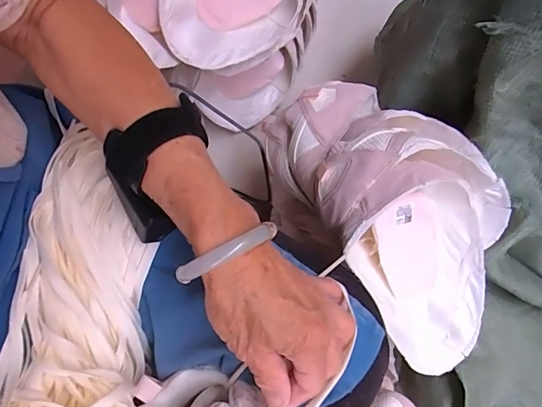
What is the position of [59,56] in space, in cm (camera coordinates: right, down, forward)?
(-12.8, -8.9, 24.7)

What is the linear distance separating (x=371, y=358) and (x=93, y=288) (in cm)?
21.7

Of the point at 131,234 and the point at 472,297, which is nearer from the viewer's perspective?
the point at 131,234

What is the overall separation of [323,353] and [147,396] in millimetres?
156

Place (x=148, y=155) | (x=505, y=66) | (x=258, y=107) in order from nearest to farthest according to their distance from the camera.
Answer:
(x=148, y=155)
(x=505, y=66)
(x=258, y=107)

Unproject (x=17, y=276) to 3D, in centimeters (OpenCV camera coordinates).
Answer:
(-18.1, 5.2, 29.2)

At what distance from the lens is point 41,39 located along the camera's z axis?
251 mm

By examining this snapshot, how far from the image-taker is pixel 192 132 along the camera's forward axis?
25.4 cm

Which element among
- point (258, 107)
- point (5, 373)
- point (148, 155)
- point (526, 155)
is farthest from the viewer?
point (258, 107)

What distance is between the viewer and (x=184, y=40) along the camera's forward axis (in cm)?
55.8

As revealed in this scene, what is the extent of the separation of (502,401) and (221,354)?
38.4 centimetres

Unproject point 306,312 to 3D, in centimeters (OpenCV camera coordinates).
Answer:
(2.1, 6.3, 23.8)

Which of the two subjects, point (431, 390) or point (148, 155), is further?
point (431, 390)

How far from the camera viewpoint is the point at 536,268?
54.1 cm

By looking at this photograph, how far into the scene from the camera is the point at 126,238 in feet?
1.03

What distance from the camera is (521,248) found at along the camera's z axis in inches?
20.60

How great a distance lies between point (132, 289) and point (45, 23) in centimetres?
19.0

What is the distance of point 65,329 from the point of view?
0.943 feet

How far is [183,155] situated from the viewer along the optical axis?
241mm

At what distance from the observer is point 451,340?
1.523 ft

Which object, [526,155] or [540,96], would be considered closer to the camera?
[540,96]

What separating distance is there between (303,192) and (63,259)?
0.28m

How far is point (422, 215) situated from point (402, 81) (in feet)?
0.65
